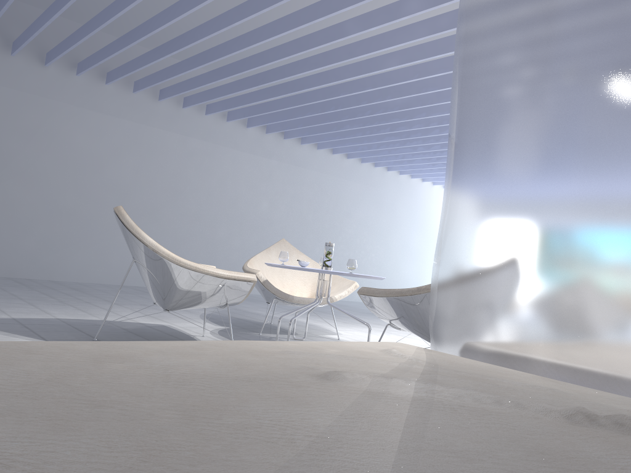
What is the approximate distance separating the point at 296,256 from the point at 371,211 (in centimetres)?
534

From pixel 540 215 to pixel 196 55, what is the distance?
17.0 feet

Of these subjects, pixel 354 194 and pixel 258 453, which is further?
pixel 354 194

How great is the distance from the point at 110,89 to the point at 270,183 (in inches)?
106

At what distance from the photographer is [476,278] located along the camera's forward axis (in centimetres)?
137

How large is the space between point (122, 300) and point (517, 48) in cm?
466

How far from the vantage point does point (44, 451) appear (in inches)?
15.8

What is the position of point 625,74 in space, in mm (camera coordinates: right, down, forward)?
(657, -344, 1158)

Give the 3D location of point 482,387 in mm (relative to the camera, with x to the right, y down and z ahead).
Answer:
(241, 218, 792)

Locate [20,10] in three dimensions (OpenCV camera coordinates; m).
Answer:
(-3.30, -2.52, 6.11)

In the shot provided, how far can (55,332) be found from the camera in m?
3.09

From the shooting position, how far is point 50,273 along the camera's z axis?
6.43m

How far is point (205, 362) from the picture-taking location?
2.56 ft

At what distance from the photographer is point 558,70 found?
1.29m

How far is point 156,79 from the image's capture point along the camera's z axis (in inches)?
254

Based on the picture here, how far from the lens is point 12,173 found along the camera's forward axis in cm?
612

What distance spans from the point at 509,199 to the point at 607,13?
458mm

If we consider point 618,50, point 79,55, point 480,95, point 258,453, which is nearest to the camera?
point 258,453

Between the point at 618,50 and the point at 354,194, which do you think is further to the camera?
the point at 354,194

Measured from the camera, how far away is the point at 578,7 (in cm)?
127

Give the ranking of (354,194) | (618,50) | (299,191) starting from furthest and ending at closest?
(354,194) → (299,191) → (618,50)

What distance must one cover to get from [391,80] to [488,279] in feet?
14.8

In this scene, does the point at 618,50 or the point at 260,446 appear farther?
the point at 618,50
